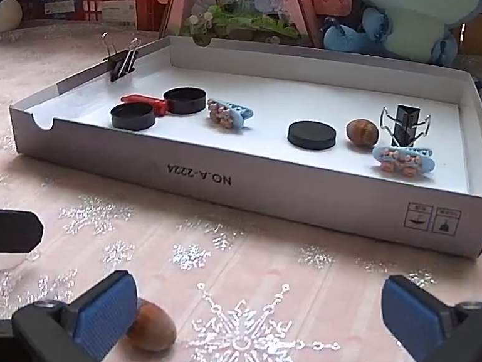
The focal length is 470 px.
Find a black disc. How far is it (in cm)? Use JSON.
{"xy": [311, 134], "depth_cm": 31.7}
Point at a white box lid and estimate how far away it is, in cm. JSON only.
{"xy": [269, 199], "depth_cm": 23.8}
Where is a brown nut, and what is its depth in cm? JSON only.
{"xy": [150, 329], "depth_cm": 16.1}
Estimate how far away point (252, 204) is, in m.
0.24
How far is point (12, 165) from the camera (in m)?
0.28
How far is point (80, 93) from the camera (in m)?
0.35
